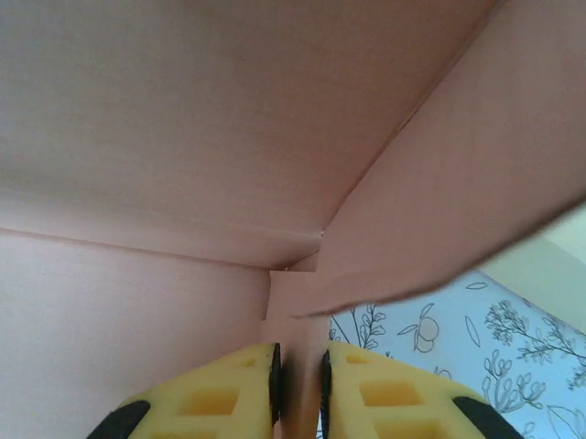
For this image, determine the depth of the surface at (286, 318). Give it in millimetres. Roughly is fine.
95

Distance between the box at (183, 136) and the surface at (506, 400) please
Give it in millimetres. Roughly is fine.
163

If you stretched a string from the surface at (57, 366) straight to the surface at (150, 369), how long would it be (millimetres)? Roughly is fine.
24

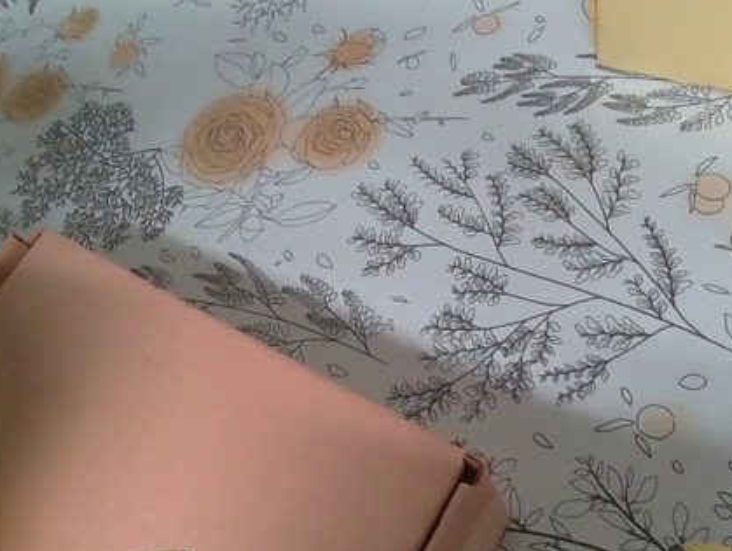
For this image, determine the depth of the surface at (58, 298). Give it in millimetres. Roughly is fine.
188

Distance between the surface at (191, 543) and the surface at (343, 69) please
Give it in millimetres. Roughly is fine.
170

If you stretched a string from the surface at (504, 156) straight to the surface at (27, 84), how long would it be (millimetres)? Roughly is fine.
215

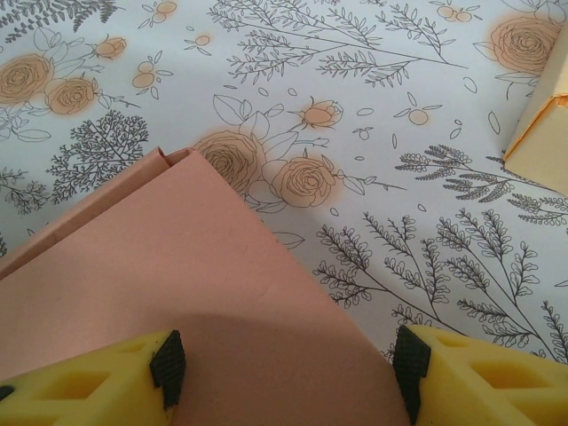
For this image, determine the depth of the sheet at (177, 266). Give it in millimetres. Roughly is fine.
105

Distance between the surface at (344, 66) and the sheet at (177, 266) please
Give it in millimetres. Roughly is fine.
141

If you stretched a string from the surface at (501, 293) straight to the surface at (535, 205), how long would it be (millimetres)? Roughly is fine.
43

